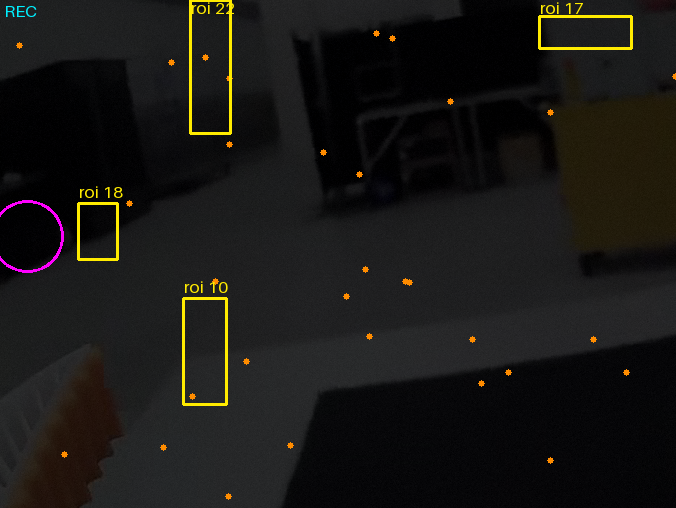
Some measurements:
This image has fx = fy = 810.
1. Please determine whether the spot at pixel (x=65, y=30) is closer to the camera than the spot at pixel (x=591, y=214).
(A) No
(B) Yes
(A)
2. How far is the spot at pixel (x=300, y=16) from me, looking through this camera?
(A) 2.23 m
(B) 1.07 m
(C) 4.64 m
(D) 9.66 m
(D)
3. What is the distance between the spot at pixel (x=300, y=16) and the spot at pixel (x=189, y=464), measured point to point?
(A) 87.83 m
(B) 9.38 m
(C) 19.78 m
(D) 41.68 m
(B)
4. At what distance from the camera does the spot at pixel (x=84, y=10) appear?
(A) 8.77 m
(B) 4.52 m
(A)
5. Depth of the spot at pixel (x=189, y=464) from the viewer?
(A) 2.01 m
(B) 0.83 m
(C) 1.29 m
(B)
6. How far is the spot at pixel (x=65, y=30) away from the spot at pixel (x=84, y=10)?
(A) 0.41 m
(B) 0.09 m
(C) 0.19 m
(A)
